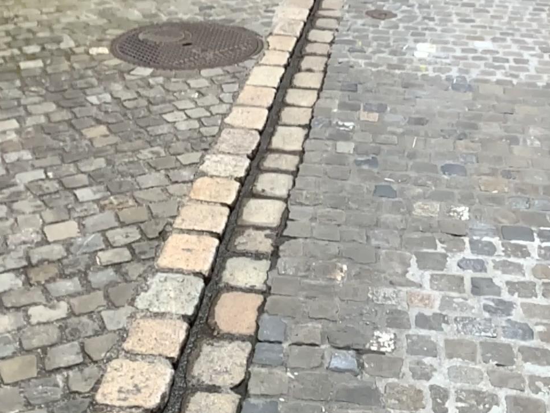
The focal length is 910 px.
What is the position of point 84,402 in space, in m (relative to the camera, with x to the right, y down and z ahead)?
(-0.43, 0.44, 2.11)

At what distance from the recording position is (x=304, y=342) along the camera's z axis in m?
2.40

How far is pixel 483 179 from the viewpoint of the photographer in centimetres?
327

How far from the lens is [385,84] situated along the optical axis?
13.3 ft

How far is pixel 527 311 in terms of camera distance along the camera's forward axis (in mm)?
2552

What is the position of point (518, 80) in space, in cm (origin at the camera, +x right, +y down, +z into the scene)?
(113, -59, 418)

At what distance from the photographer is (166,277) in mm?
2577

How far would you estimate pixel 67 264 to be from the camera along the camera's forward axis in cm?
262

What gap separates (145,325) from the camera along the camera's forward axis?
2375 mm

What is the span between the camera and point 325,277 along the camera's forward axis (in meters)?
2.67

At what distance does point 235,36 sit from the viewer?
4471 mm

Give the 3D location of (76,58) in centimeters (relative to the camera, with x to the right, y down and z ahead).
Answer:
(-94, -70, 424)

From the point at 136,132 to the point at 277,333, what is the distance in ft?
4.33
